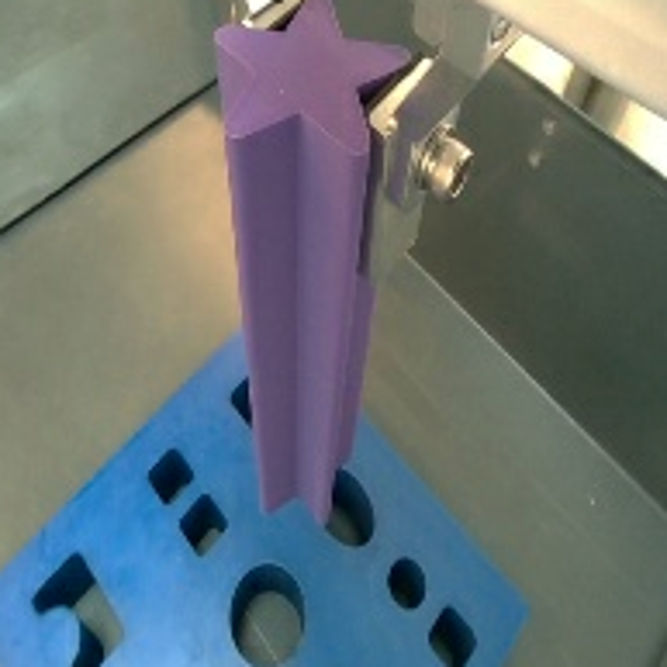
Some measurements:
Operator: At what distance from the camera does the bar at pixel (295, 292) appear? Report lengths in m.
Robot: That's 0.141 metres.
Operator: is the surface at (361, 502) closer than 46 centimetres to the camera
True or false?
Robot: True
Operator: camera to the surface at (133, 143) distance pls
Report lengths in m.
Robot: The depth is 0.533 metres.
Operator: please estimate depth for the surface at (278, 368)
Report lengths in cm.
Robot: Maybe 15.7 centimetres.
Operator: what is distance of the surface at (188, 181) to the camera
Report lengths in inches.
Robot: Approximately 20.3 inches.
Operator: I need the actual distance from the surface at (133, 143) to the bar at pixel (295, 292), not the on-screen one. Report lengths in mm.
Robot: About 458 millimetres.
